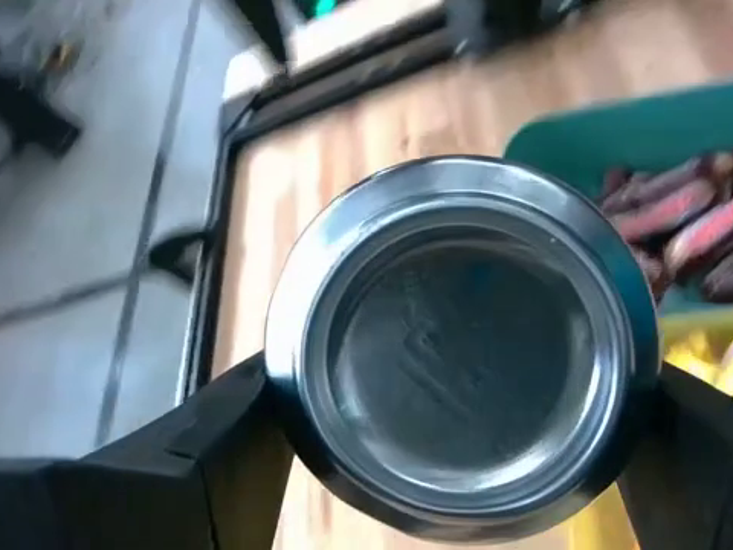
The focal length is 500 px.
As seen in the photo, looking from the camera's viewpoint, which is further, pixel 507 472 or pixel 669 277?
pixel 669 277

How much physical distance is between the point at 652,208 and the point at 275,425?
32.3cm

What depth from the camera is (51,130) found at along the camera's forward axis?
9.572 ft

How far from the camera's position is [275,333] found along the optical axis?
8.5cm

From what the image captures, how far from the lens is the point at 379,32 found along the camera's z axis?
609 millimetres

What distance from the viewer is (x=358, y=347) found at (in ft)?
0.28

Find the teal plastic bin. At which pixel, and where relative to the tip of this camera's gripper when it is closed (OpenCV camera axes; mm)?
(671,118), offset (191, -127, 214)

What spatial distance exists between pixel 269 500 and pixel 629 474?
0.07m

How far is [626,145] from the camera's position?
346mm

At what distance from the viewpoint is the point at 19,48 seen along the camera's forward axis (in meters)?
3.87

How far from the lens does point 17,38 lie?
3883mm

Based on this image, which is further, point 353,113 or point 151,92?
point 151,92

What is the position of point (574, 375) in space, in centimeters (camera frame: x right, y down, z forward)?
(3.4, 1.6, 7.9)

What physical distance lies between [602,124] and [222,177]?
448 millimetres

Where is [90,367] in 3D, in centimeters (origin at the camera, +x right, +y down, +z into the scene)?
(-112.5, 37.9, 208.9)

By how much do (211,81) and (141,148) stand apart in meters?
0.51

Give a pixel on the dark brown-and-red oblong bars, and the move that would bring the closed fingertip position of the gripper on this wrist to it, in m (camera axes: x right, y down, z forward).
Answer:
(709,229), offset (0.204, -0.049, 0.194)

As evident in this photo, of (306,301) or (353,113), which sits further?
(353,113)

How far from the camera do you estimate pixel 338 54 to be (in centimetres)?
63.1
